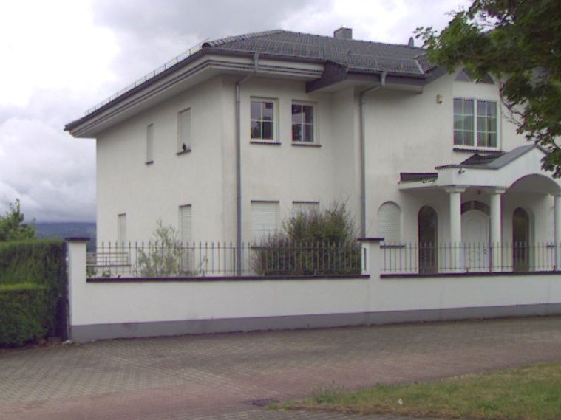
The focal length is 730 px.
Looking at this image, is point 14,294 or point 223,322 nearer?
point 14,294

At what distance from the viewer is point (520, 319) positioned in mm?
17352

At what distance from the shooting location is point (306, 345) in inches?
509

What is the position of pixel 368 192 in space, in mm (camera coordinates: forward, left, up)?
(21797, -2386, 473)

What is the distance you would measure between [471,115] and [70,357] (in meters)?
17.1

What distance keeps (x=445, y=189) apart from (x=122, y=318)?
1287 centimetres

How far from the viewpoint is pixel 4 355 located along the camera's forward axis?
36.5 ft

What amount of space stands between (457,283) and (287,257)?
443 centimetres

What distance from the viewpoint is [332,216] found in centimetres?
1973

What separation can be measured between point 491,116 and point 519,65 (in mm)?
13807

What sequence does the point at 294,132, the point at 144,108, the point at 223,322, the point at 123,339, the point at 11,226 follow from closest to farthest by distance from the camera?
the point at 123,339
the point at 223,322
the point at 294,132
the point at 144,108
the point at 11,226

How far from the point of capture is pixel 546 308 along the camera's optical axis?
18.2 meters

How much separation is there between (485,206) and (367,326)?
10.2m

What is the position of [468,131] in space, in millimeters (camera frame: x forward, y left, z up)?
(24322, -5564, 2300)

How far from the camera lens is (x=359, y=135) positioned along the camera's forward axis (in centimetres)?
2181

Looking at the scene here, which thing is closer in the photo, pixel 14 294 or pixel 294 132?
pixel 14 294

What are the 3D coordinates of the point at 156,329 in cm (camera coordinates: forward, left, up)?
(1357, 232, -216)

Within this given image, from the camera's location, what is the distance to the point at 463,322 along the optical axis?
16.6m

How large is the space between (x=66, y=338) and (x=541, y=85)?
8745 mm

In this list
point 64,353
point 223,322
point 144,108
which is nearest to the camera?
point 64,353

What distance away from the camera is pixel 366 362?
444 inches

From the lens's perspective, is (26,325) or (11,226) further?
(11,226)

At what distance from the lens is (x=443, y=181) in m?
21.3
